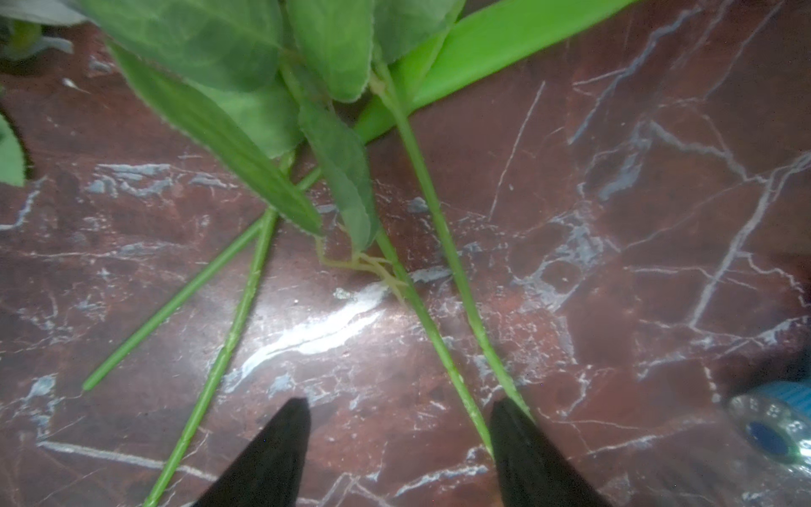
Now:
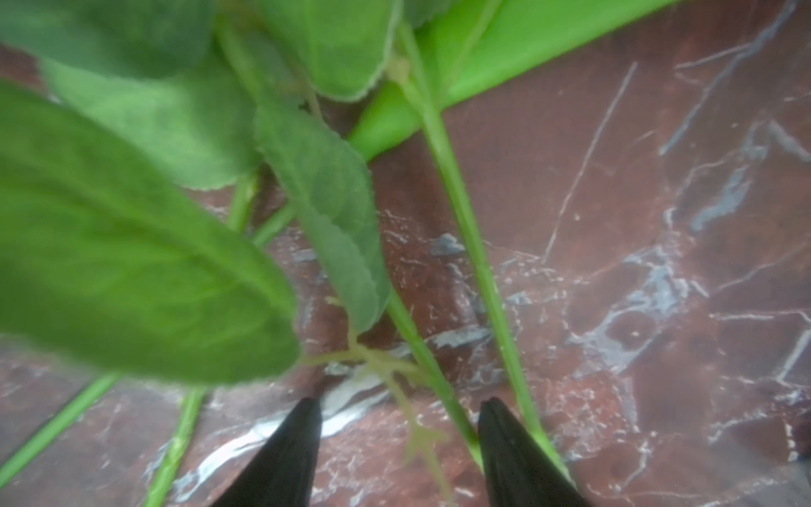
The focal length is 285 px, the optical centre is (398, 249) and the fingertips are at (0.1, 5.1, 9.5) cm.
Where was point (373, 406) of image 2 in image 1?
[367, 326]
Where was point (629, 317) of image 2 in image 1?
[558, 266]
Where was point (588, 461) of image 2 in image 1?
[536, 386]
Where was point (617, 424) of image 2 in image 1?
[558, 356]
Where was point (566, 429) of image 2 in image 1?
[516, 357]
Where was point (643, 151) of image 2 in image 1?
[556, 141]
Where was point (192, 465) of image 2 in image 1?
[238, 363]
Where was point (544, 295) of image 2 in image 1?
[491, 245]
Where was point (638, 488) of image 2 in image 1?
[582, 415]
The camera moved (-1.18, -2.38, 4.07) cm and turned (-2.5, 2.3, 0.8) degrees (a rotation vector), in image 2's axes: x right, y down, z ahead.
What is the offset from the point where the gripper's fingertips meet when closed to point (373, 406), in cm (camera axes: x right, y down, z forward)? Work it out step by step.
In image 1: (367, 326)
Lens distortion: small
Without the rotation = (367, 326) rotated by (2.5, -2.3, -0.8) degrees = (357, 314)
Shift in y = 314 - 406 = -92 px
Pixels from centre = 314 - 249 = 65 px
Depth = (focal length · move down - pixels from centre · move ahead) / shift = (285 · (-2.38) - 65 · 4.07) / (-92) = (-678.3 - 264.55) / (-92) = -942.85 / (-92) = 10.2 cm
Right of the camera ≈ -0.9 cm
Down from the camera ≈ 5.3 cm
From the fingertips = (right, down, depth) - fingertips = (-0.9, 5.3, 10.2) - (0.1, 5.1, 9.5) = (-1.0, 0.2, 0.7) cm
Would the fingertips close on that exact spot? maybe
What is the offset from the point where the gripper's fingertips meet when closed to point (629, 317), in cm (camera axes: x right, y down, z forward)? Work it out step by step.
In image 1: (558, 266)
Lens distortion: small
Without the rotation = (558, 266) rotated by (2.5, -2.3, -0.8) degrees = (543, 251)
Shift in x = 543 - 629 = -86 px
Pixels from centre = 543 - 398 = 145 px
Depth = (focal length · move right - pixels from centre · move ahead) / shift = (285 · (-1.18) - 145 · 4.07) / (-86) = (-336.3 - 590.15) / (-86) = -926.45 / (-86) = 10.8 cm
Right of the camera ≈ 8.8 cm
Down from the camera ≈ 2.4 cm
From the fingertips = (right, down, depth) - fingertips = (8.8, 2.4, 10.8) - (0.1, 5.1, 9.5) = (8.7, -2.7, 1.3) cm
Would the fingertips close on that exact spot? no
